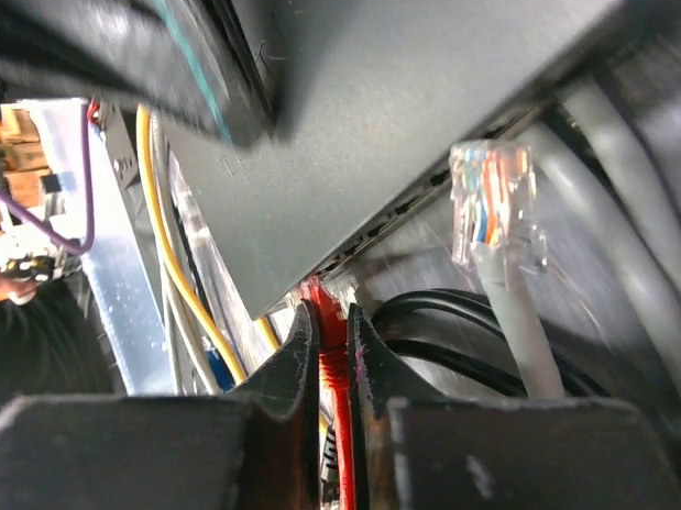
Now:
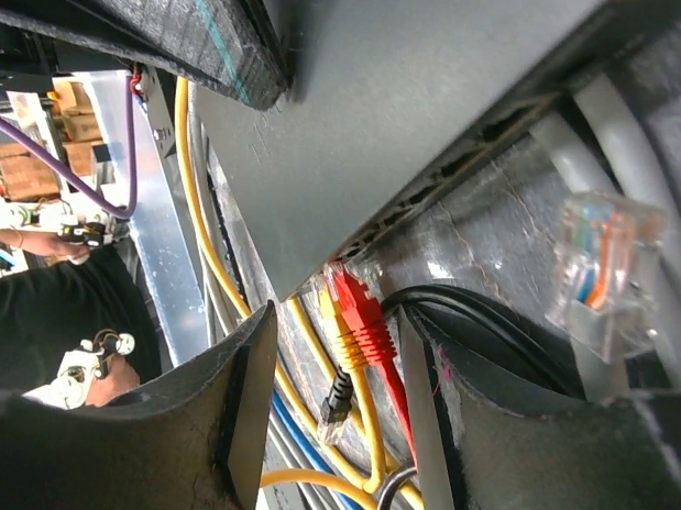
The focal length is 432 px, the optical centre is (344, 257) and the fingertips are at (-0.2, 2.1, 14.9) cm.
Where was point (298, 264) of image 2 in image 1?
[274, 280]
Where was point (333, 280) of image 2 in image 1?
[310, 294]
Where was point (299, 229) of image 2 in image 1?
[277, 243]
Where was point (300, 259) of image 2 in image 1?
[277, 275]
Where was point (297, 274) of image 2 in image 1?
[273, 290]
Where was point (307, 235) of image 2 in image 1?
[286, 250]
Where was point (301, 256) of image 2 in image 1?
[278, 271]
